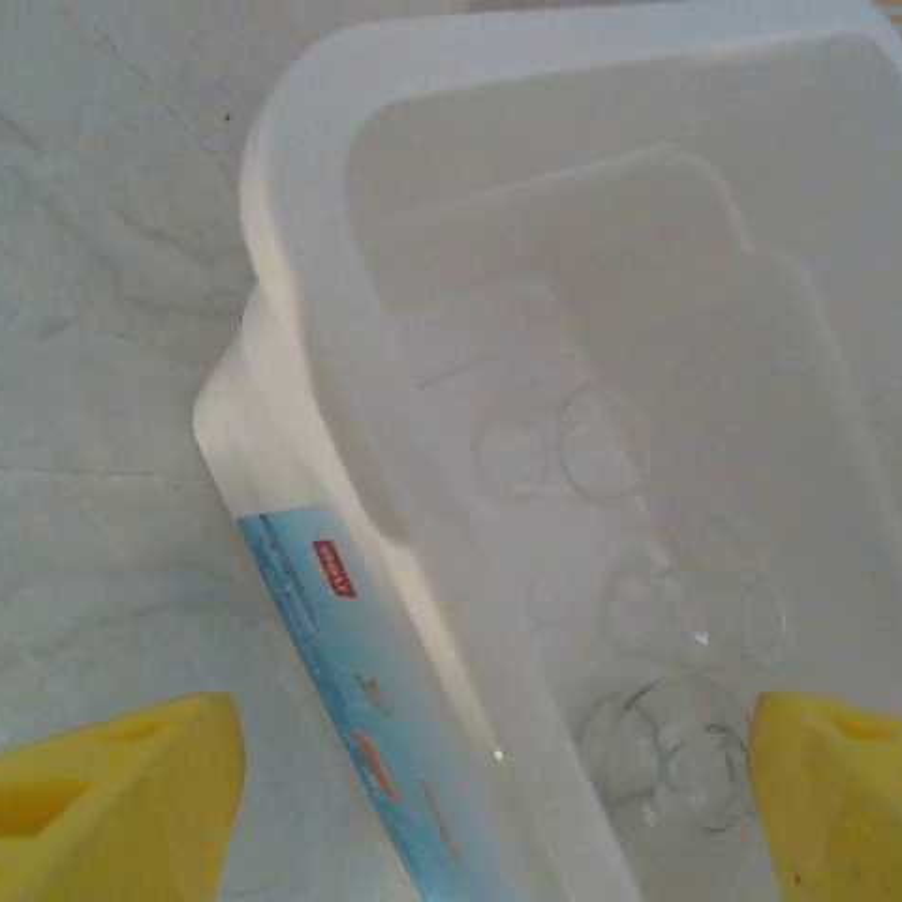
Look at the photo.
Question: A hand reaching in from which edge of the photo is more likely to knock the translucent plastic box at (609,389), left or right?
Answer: right

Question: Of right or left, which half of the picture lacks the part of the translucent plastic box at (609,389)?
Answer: left

